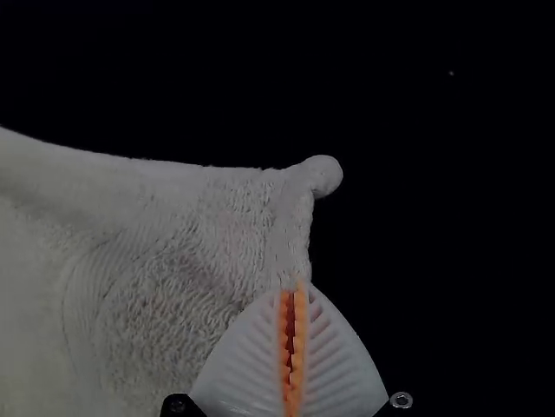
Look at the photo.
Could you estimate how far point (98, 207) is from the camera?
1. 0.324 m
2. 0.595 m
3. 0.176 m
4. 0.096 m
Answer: 3.
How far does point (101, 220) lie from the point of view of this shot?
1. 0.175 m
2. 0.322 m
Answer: 1.
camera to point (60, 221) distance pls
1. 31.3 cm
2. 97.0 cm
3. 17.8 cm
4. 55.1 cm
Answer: 3.
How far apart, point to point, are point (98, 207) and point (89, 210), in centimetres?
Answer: 0.4 cm.
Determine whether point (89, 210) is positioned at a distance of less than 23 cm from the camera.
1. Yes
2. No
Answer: 1.
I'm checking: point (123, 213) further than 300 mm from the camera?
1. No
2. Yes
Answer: 1.
